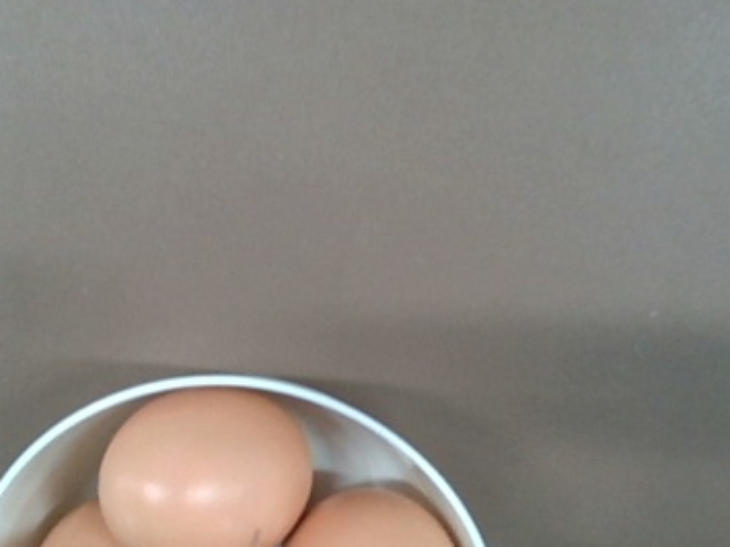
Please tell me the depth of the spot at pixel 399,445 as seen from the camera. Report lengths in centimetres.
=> about 16.5 cm
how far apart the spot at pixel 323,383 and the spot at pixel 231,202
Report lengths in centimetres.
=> about 5.2 cm
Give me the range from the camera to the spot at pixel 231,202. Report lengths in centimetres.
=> about 19.7 cm
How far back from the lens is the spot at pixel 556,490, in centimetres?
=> about 21.2 cm
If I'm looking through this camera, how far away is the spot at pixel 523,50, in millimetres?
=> about 198 mm
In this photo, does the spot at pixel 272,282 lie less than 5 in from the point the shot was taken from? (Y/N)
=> N
